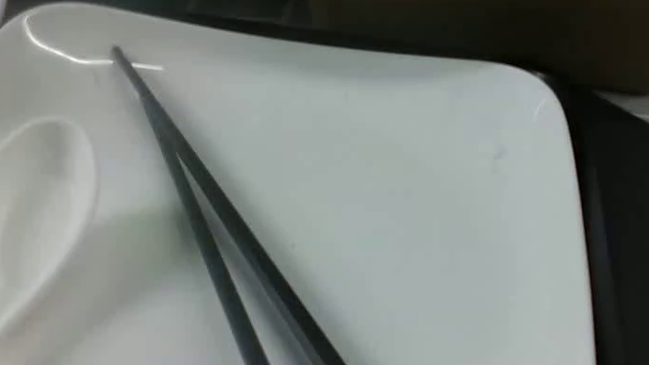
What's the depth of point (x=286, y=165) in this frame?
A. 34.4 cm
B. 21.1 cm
A
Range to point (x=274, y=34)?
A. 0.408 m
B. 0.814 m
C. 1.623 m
A
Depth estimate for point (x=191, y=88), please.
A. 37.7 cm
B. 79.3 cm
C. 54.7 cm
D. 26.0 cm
A
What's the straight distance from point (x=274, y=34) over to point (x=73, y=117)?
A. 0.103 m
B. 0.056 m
A
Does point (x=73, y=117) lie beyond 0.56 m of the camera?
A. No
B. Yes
A
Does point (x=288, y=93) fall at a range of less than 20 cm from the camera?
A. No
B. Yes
A
